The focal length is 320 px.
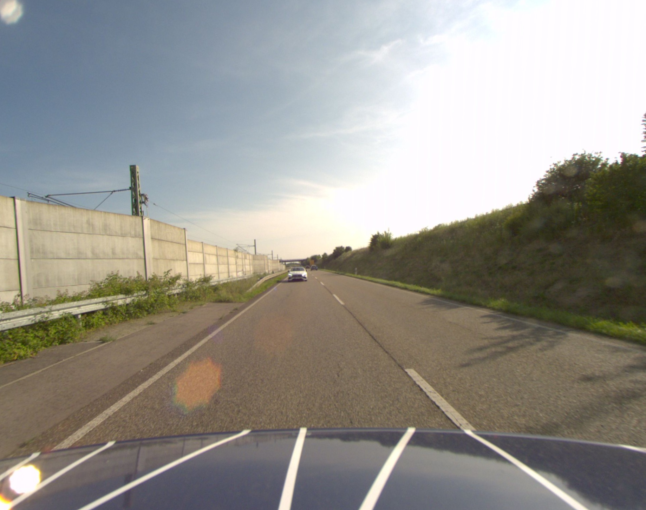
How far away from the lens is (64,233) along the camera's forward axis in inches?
446

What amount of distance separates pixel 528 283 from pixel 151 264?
16.2m

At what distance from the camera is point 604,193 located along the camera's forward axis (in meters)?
13.3

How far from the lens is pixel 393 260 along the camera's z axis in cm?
3672

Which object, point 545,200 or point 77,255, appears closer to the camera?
point 77,255

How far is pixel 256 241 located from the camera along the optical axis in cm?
6725

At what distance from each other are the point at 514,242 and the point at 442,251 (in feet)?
29.0

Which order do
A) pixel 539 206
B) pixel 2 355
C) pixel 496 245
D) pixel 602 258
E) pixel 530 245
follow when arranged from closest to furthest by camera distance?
pixel 2 355, pixel 602 258, pixel 530 245, pixel 539 206, pixel 496 245

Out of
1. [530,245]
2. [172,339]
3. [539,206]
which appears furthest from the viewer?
[539,206]

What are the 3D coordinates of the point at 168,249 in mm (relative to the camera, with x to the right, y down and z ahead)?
(-8559, -301, 17115)

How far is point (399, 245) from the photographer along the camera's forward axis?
41608 millimetres

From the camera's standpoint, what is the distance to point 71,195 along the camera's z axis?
17.2 metres

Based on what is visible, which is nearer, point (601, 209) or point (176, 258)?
point (601, 209)

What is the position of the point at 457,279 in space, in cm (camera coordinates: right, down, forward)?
(716, 136, 1760)

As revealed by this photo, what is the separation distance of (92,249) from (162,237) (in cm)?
438

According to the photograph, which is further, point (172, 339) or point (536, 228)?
point (536, 228)

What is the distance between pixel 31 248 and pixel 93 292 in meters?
2.91

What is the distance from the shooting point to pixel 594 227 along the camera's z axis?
41.5ft

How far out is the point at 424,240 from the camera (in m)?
33.6

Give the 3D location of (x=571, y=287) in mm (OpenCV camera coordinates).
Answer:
(7831, 1080, 10629)

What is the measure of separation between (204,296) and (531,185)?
18811mm

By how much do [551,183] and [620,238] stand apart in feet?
26.3

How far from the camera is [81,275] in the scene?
1174cm
